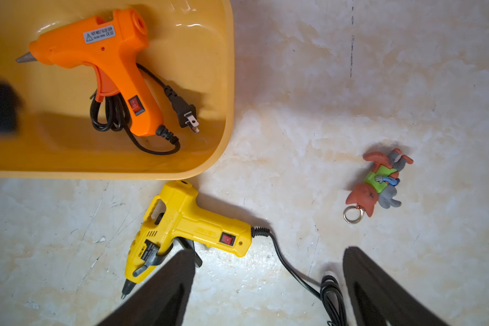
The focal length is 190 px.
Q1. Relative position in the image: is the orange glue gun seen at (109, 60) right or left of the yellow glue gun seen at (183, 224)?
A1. Left.

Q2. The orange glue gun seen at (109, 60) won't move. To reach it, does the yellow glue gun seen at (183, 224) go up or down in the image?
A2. Up.

